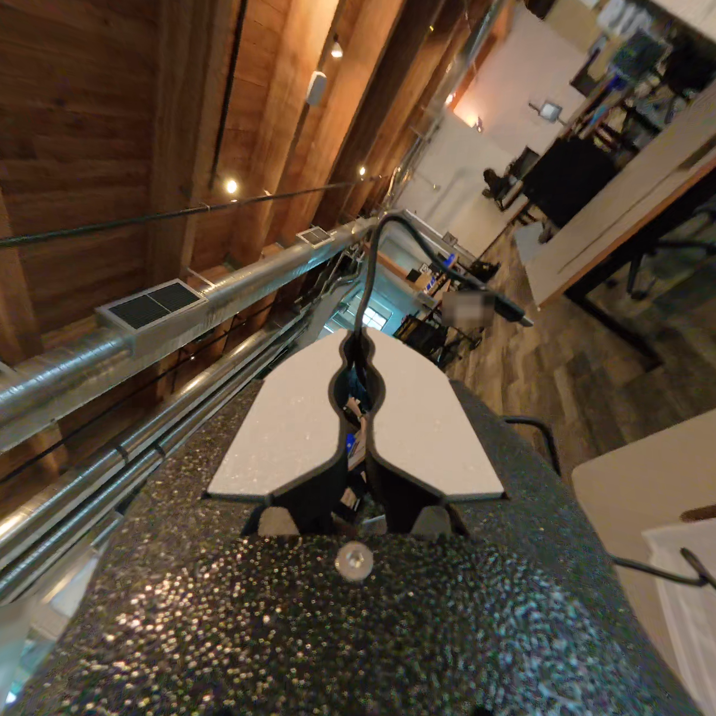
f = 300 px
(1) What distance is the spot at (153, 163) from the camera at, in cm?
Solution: 232.5 centimeters
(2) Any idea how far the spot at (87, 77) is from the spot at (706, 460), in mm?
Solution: 2970 millimeters
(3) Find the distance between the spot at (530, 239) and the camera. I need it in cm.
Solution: 328.1 centimeters
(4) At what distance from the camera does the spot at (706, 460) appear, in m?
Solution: 0.483 meters
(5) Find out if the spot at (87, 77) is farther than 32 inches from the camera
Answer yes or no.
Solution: Yes
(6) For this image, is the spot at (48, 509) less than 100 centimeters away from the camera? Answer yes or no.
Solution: No
